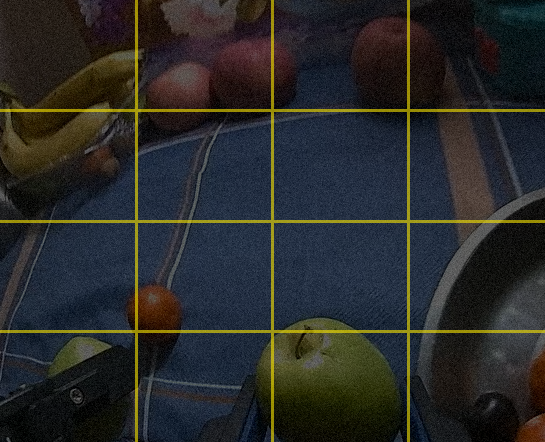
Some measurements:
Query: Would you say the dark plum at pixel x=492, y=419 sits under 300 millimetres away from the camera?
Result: Yes
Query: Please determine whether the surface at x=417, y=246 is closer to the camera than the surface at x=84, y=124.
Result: Yes
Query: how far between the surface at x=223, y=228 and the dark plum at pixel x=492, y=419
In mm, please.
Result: 211 millimetres
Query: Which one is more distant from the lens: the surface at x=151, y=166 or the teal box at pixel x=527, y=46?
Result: The surface at x=151, y=166
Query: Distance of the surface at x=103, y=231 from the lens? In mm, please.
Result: 328 millimetres
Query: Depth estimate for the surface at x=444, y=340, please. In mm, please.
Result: 154 millimetres
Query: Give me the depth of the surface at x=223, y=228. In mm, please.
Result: 274 millimetres
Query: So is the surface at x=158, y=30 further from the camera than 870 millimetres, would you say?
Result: No
